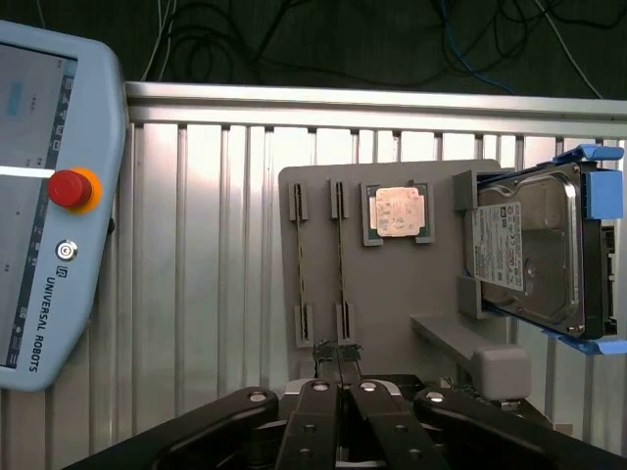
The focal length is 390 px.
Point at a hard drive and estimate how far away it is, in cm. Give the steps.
Location: (536, 254)
Edge pixels: (535, 167), (542, 325)
Apparent size = √((542 - 535)² + (325 - 167)²) = 158 px
Real size ≈ 10.2 cm
Depth = focal length · real size / apparent size = 390 · 10.2 / 158 = 25.2 cm
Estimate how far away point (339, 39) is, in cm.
115.7
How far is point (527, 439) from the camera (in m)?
0.08
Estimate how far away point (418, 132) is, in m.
0.36
